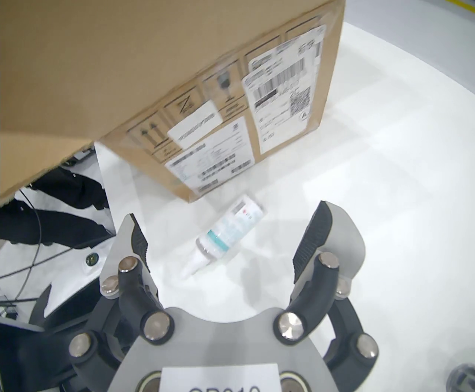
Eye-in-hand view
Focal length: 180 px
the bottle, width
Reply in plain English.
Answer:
I'd put it at 1.4 inches.
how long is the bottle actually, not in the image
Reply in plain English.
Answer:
Approximately 5.6 inches.
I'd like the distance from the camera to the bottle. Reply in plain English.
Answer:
Around 8.9 inches.
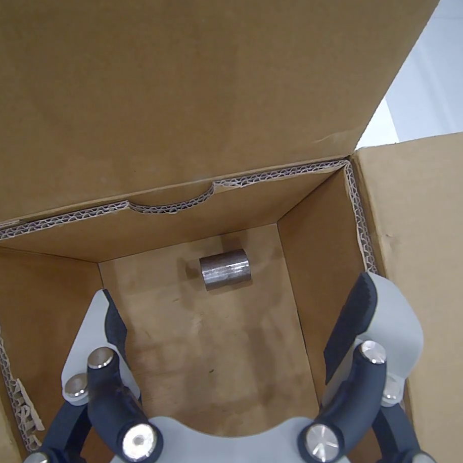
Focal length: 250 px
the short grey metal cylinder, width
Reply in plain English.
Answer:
I'd put it at 1.5 inches.
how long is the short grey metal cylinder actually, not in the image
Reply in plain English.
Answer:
Approximately 2.0 inches.
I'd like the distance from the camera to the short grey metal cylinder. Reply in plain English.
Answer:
Around 10.3 inches.
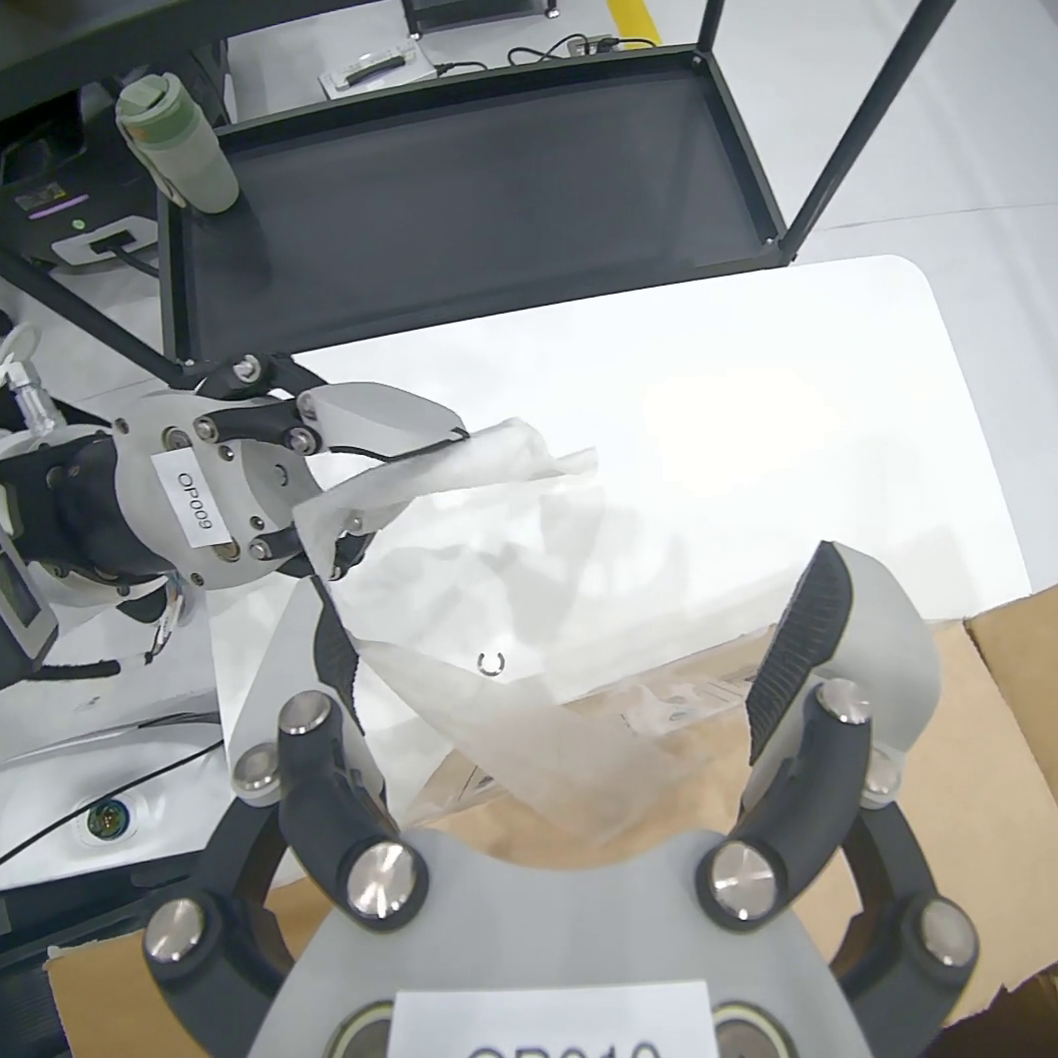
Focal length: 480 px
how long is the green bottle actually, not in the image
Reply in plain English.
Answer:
Approximately 6.1 inches.
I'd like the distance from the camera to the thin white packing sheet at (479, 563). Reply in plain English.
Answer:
Around 13.5 inches.
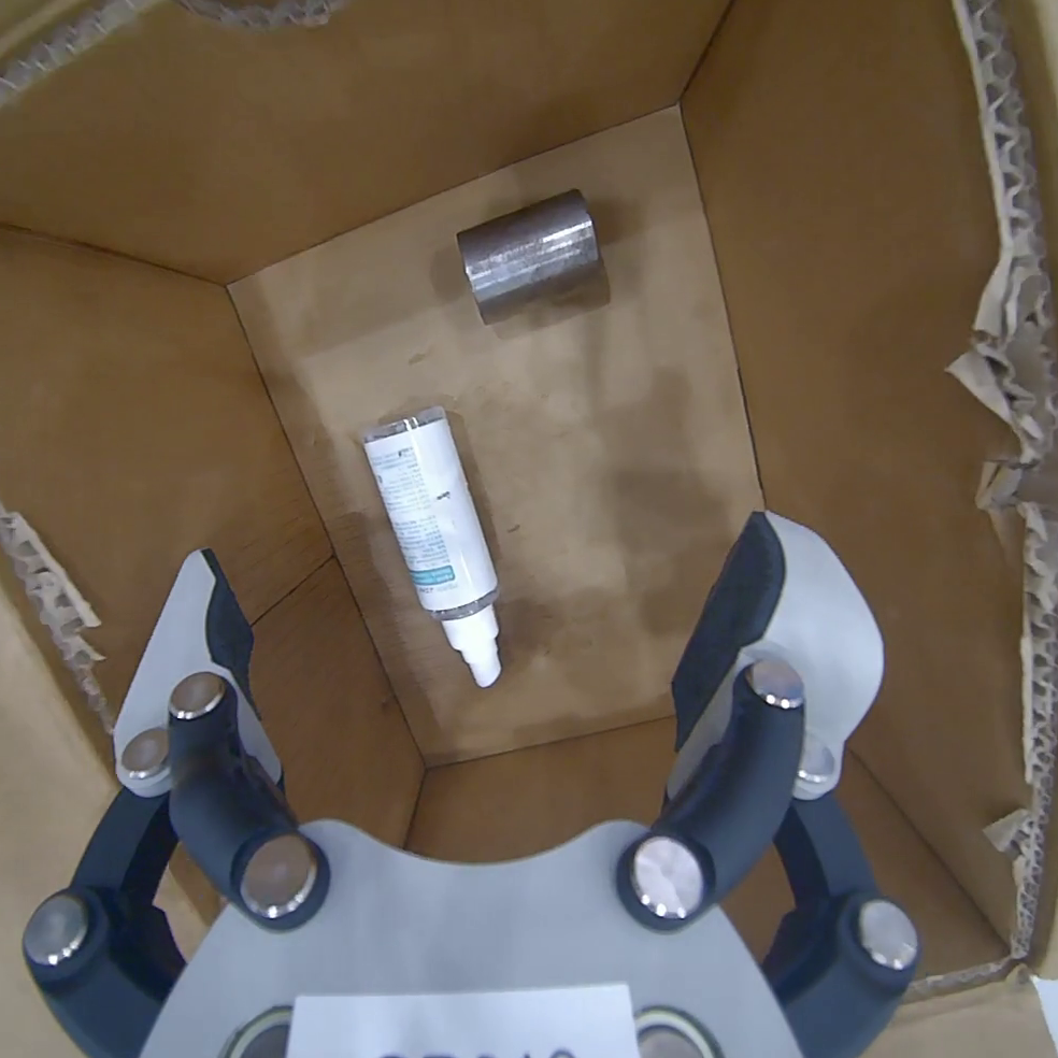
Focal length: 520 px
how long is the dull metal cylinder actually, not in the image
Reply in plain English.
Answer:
Approximately 2.1 inches.
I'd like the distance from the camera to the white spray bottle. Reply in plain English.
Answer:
Around 9.1 inches.
